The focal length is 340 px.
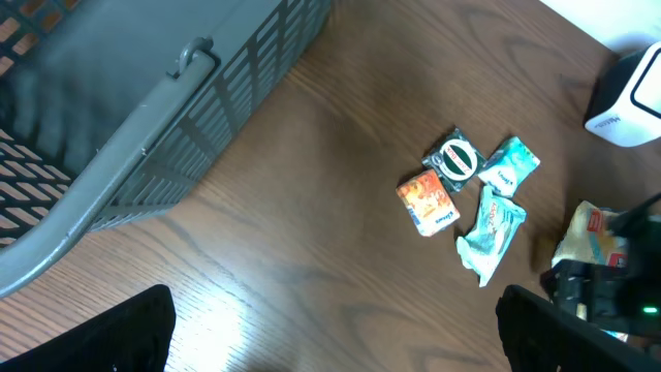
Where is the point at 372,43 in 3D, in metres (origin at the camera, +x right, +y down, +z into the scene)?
(0.056, -0.204, 0.479)

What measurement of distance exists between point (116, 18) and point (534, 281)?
64.7cm

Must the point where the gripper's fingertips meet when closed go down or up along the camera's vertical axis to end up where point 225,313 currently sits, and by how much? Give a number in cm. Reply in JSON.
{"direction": "down", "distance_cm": 12.1}

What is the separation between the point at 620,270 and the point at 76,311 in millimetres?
598

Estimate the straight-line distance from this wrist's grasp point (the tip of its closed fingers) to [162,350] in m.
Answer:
0.048

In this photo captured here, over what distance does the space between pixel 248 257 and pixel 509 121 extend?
16.56 inches

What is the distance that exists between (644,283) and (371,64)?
395 millimetres

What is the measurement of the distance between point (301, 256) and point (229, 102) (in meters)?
0.226

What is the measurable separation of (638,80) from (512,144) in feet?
0.632

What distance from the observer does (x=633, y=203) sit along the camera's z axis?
1.680 ft

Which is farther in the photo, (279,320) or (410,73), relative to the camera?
(410,73)

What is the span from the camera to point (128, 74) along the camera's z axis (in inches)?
15.54

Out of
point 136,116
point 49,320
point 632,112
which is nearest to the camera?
point 136,116

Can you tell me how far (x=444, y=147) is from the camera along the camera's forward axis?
0.450 metres

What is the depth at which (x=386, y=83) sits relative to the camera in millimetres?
475

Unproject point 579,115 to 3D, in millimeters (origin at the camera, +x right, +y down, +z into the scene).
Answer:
(385, -111, 518)

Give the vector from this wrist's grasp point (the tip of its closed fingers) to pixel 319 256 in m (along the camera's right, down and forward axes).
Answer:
(-0.016, 0.057, 0.337)

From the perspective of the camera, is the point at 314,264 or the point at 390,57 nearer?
the point at 314,264

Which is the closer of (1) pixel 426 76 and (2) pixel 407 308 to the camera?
(2) pixel 407 308

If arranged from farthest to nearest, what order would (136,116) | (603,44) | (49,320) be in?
(603,44) > (49,320) > (136,116)

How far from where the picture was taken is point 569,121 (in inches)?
20.20

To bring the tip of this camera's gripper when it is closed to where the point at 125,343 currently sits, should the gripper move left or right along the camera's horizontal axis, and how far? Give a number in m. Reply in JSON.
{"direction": "left", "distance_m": 0.047}

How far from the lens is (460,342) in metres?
0.445

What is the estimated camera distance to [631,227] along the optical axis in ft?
1.155

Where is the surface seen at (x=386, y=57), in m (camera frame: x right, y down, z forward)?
(0.077, -0.185, 0.480)

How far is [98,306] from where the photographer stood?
1.267ft

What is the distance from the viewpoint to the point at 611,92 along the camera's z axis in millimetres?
486
